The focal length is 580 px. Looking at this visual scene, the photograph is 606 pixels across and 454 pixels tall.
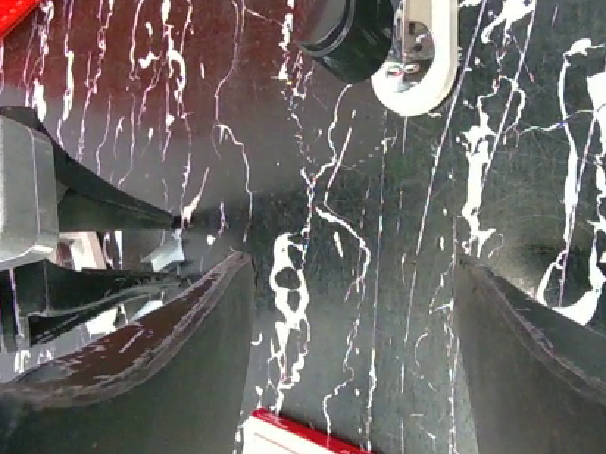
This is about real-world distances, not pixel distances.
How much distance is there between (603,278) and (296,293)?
137mm

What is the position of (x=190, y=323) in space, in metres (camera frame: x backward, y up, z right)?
(-0.100, -0.016, -0.019)

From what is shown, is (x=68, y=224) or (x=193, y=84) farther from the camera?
(x=193, y=84)

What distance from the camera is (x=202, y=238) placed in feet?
1.054

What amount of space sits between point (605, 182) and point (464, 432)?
0.102m

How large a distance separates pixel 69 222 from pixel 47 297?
0.185 feet

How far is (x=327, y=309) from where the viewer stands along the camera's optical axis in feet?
0.838

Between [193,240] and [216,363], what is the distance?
0.729ft

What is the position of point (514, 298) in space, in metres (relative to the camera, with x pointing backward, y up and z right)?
(-0.107, -0.014, 0.040)

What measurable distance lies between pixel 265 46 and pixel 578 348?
242mm

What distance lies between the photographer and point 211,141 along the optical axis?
12.55 inches

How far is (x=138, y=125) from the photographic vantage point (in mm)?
372

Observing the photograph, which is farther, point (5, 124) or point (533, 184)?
point (533, 184)

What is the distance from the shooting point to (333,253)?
254 mm

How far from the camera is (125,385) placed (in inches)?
2.88

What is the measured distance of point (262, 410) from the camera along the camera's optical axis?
11.04 inches

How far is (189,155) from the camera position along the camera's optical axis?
33.3cm

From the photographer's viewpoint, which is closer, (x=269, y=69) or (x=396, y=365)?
(x=396, y=365)

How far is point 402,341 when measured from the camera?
227 mm

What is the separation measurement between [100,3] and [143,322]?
376 mm

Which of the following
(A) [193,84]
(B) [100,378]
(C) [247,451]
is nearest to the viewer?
(B) [100,378]

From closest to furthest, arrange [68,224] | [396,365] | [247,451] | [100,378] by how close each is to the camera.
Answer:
[100,378] < [396,365] < [247,451] < [68,224]

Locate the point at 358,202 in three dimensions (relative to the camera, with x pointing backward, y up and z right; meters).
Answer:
(-0.245, 0.011, 0.024)
